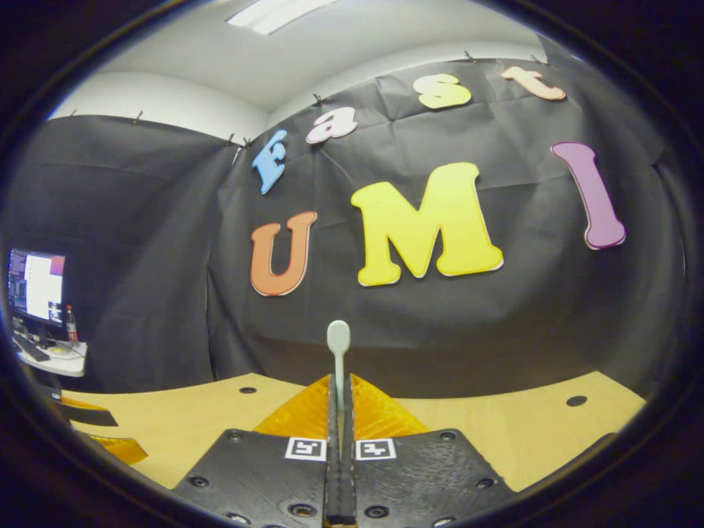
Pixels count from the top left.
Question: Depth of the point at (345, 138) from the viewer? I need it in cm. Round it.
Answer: 78

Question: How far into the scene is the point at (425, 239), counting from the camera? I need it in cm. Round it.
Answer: 55

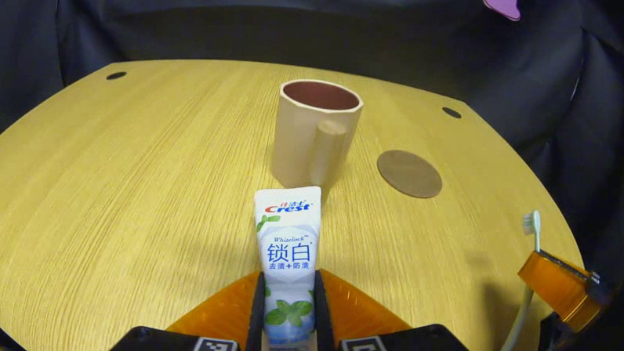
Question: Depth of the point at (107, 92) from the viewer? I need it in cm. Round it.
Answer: 36

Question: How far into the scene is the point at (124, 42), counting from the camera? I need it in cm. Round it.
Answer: 45

